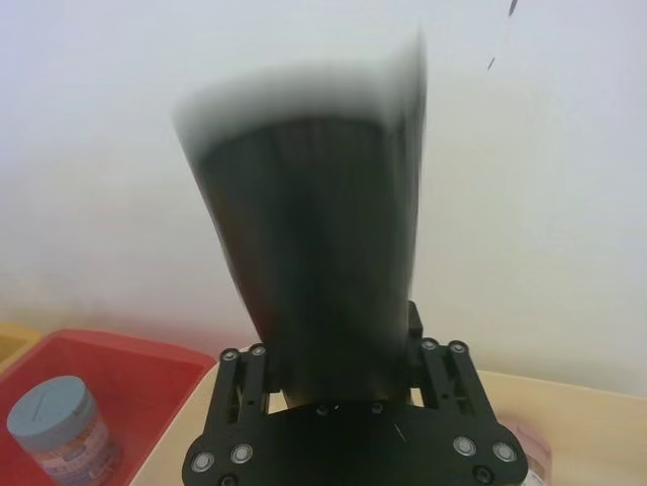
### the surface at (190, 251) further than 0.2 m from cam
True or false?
true

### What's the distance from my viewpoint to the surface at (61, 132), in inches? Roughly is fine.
12 in

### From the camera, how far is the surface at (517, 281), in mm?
267 mm

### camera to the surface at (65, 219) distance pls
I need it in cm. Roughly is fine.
34 cm

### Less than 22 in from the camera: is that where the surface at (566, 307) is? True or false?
true

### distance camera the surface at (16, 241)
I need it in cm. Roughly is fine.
38 cm

